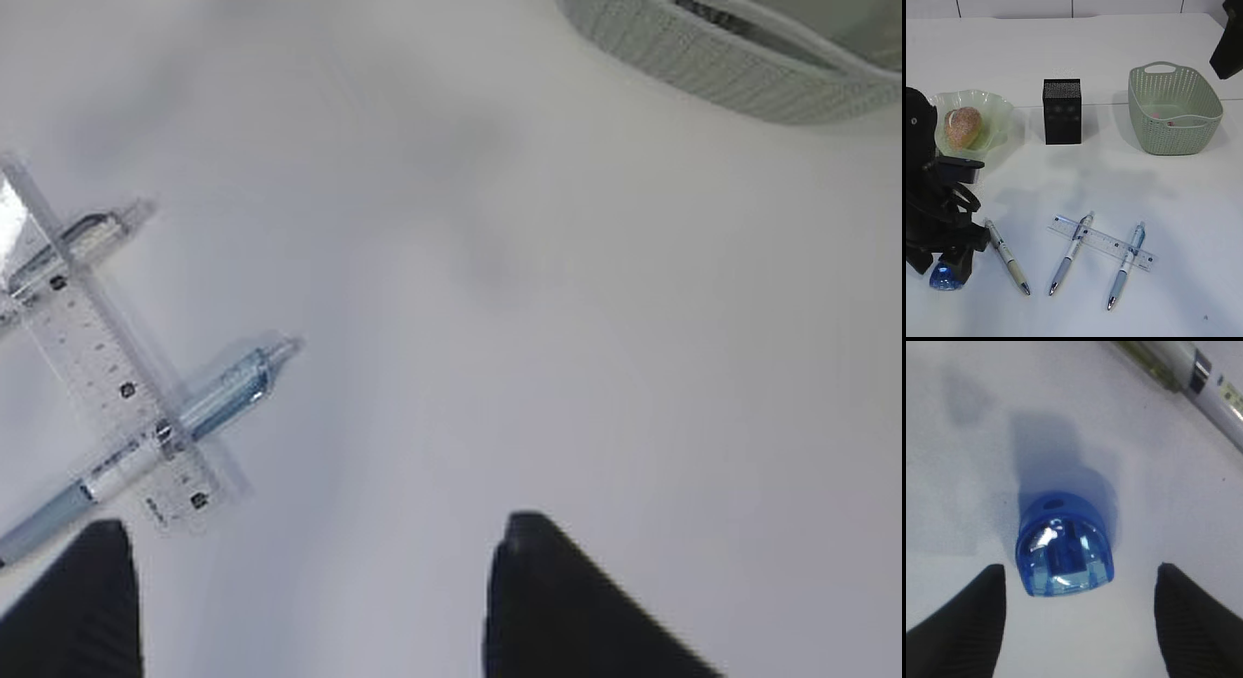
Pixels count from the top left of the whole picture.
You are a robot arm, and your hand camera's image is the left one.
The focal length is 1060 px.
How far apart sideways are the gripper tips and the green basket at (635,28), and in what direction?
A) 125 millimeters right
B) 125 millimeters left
A
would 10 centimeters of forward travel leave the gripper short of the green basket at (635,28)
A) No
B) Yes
B
